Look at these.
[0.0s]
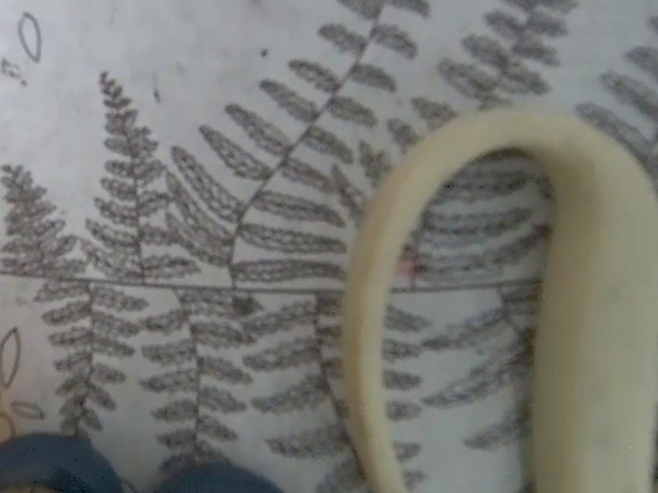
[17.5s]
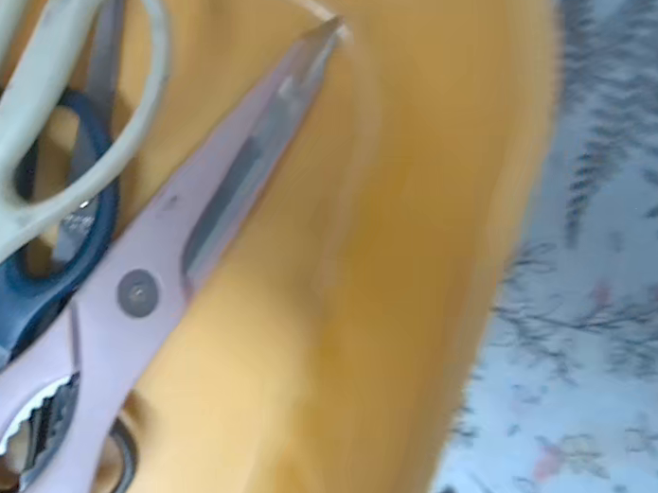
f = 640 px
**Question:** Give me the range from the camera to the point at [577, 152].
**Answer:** 8.0 in

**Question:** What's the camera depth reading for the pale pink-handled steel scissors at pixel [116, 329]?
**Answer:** 6.3 in

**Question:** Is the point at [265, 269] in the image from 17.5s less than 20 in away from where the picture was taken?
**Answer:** Yes

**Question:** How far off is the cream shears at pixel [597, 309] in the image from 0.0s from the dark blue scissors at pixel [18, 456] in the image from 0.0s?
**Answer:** 3.1 in

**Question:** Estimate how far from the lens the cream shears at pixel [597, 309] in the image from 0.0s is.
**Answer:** 3.7 in

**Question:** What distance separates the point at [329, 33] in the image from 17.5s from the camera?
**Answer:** 7.1 in

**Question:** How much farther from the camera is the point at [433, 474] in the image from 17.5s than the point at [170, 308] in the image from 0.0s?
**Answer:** 1.5 in

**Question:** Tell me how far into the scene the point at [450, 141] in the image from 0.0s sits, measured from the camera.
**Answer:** 3.7 in

